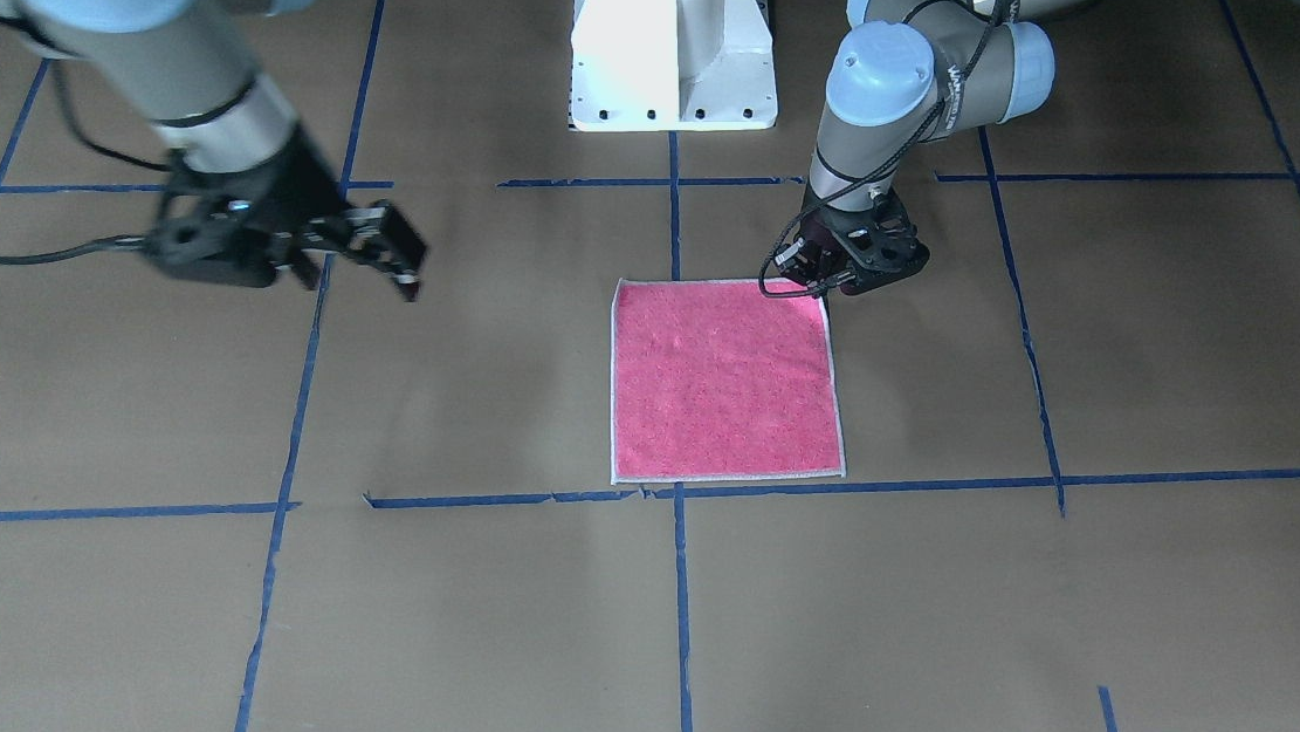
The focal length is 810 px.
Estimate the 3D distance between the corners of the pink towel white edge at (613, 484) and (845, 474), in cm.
24.2
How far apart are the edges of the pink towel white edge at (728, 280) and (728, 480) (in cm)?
23.5
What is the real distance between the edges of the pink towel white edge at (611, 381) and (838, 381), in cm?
25.0
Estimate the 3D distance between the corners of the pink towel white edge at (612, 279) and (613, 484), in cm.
24.1
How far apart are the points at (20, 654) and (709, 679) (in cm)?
63.5
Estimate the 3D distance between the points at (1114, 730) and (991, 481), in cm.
25.7
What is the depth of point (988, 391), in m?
0.896
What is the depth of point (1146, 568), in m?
0.820
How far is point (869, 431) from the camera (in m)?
0.875
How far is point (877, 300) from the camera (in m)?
0.942
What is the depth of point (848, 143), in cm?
66.2
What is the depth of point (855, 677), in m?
0.767
